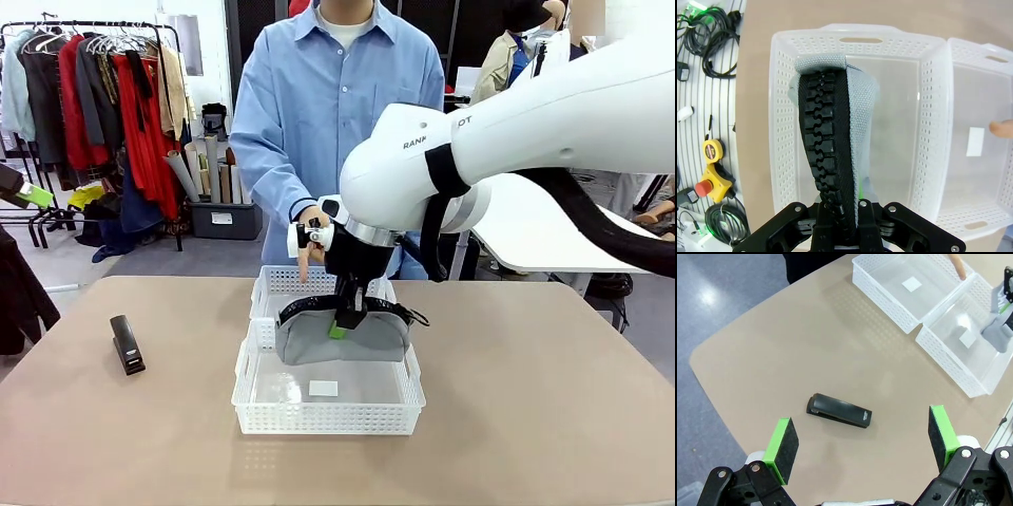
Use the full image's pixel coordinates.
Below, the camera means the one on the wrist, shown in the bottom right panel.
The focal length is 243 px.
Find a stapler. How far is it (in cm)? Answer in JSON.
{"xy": [839, 410], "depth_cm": 41.3}
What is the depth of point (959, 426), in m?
0.481
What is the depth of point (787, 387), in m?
0.467
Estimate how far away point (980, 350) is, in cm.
57.1
